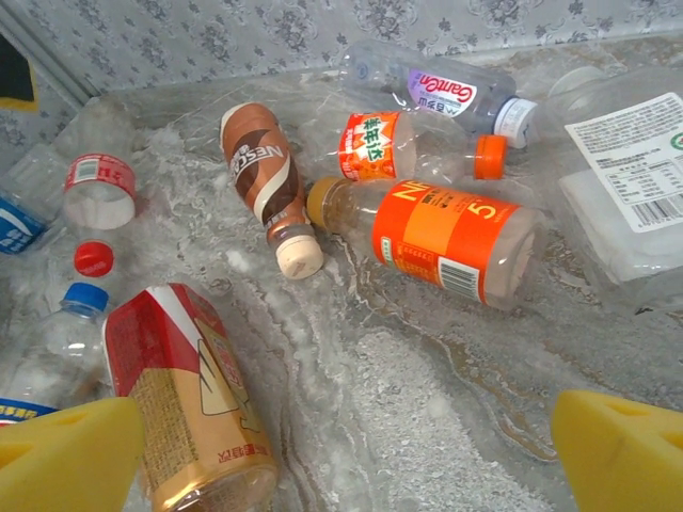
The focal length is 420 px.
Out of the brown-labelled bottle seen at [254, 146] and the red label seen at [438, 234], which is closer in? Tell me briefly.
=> The red label, it seems.
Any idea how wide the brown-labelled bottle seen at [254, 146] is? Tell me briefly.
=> I'd estimate 4.8 cm.
